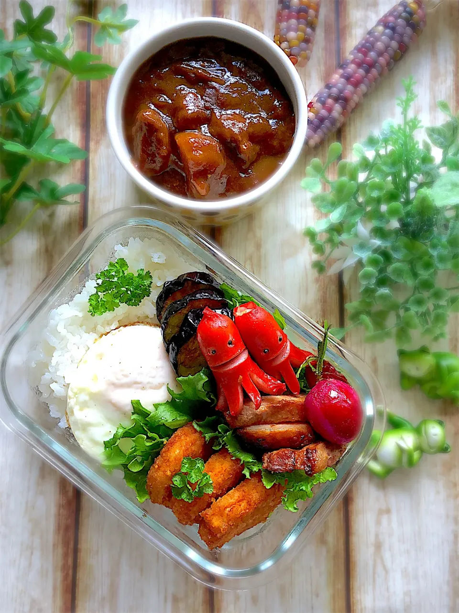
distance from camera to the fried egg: 44.3 cm
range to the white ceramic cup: 43.6 cm
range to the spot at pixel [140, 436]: 42.7 cm
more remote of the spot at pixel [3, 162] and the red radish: The spot at pixel [3, 162]
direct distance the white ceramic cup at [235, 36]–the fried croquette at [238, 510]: 23.6 cm
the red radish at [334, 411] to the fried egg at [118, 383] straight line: 11.2 cm
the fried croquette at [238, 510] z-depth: 41.6 cm
